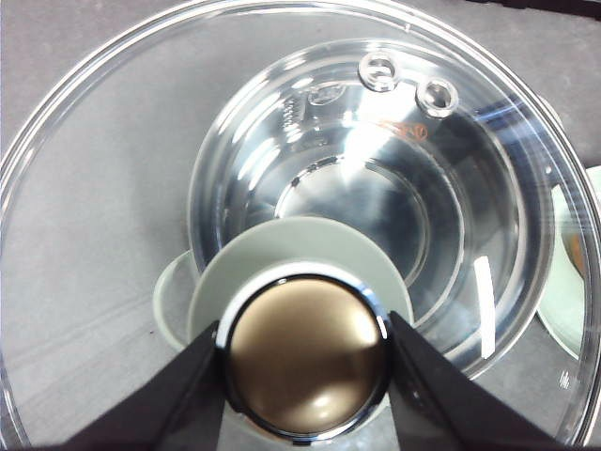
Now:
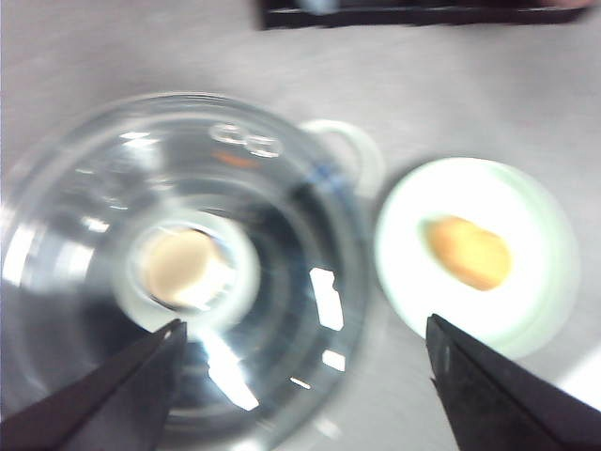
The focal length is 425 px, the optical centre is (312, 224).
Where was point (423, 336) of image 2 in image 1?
[551, 338]
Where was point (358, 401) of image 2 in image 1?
hidden
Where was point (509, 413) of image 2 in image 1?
on the gripper
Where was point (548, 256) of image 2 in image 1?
out of view
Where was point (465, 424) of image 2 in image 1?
on the gripper
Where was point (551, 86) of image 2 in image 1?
out of view
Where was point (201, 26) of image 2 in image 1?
out of view
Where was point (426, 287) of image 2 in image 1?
[566, 290]
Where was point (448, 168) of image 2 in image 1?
out of view
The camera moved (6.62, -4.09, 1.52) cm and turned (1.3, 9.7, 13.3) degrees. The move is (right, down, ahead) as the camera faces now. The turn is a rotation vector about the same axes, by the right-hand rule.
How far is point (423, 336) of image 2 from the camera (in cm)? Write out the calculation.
Match in image 1: (551, 338)
Lens distortion: small
Corrected for the turn = (551, 338) rotated by (-1.3, -9.7, -13.3) degrees = (484, 293)
Disparity in x = 484 − 423 = 61 px
Pixels from centre = 484 − 312 = 172 px
Depth = (focal length × move right − pixels from centre × move ahead) ÷ disparity = (425 × 6.62 − 172 × 1.52) ÷ 61 = (2813.5 − 261.44) ÷ 61 = 2552.06 ÷ 61 = 41.8 cm
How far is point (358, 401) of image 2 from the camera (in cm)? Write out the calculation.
Match in image 1: hidden, so can't triangulate
Depth ≈ 40.1 cm
